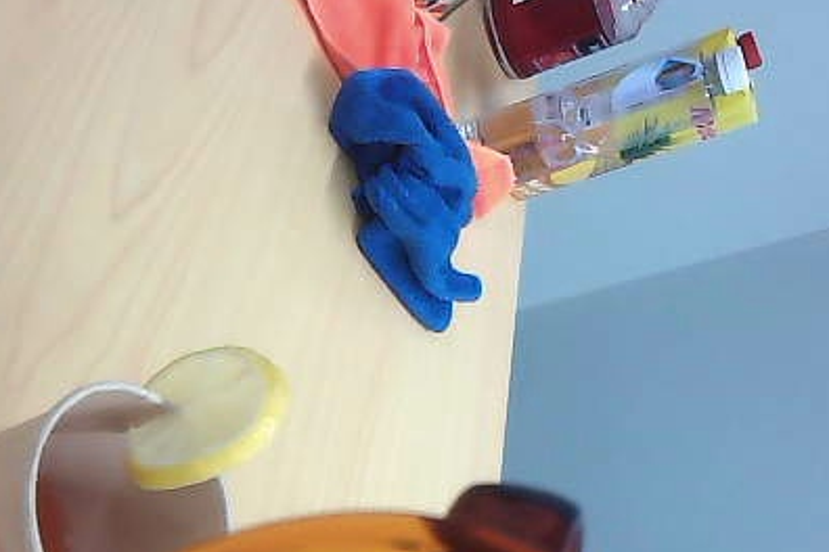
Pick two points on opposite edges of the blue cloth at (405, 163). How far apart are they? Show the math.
Actual size: about 17.4 cm
Edges: (383, 69), (445, 328)
Size in pixels = sqrt((445 - 383)^2 + (328 - 69)^2) = 266 px
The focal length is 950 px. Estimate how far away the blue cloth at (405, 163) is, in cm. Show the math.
Distance from the camera = focal length * actual size / size in pixels = 950 * 17.4 / 266 = 62.1 cm
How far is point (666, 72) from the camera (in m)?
0.79
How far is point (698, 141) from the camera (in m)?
0.82
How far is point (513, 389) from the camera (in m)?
2.45
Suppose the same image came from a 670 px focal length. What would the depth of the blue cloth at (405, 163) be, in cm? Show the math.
Distance from the camera = focal length * actual size / size in pixels = 670 * 17.4 / 266 = 43.8 cm
